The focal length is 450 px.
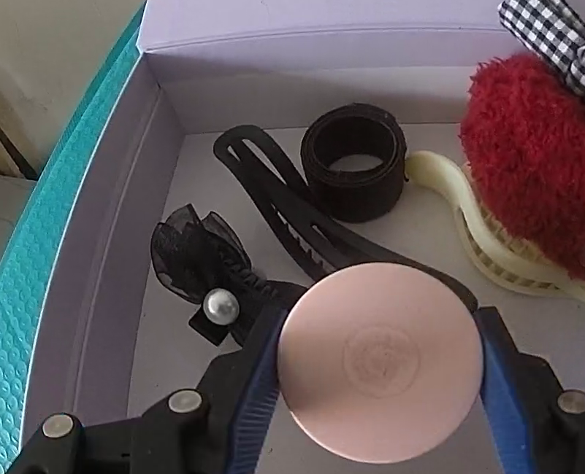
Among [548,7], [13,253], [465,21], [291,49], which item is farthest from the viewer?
[13,253]

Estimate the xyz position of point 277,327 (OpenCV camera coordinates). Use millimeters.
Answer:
(-4, 23, 113)

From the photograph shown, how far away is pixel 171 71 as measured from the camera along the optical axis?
0.190m

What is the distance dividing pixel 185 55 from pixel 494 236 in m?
0.148

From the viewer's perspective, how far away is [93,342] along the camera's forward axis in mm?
148

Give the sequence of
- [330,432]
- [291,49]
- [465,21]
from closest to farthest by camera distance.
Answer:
[330,432] < [465,21] < [291,49]

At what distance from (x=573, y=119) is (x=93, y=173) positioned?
0.162 metres

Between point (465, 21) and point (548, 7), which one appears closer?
point (548, 7)

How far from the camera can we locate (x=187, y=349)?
0.172 meters

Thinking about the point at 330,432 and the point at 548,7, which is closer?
the point at 330,432

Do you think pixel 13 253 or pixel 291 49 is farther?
pixel 13 253

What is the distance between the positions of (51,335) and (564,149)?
16.7 cm

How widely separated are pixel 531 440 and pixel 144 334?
0.151 meters

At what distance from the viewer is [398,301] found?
10.8 cm

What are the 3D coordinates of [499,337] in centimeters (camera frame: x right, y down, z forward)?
(4.9, 2.6, 9.9)

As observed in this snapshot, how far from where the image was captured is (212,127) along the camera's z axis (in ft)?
0.722

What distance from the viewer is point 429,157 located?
0.170 meters

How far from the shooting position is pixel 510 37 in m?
0.153

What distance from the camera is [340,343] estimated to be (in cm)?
10.6

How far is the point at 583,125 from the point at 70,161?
25.1cm

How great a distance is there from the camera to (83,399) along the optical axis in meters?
0.138

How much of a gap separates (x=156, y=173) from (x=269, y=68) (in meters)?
0.069

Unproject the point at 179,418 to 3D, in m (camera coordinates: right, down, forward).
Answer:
(-0.023, 0.035, 0.080)
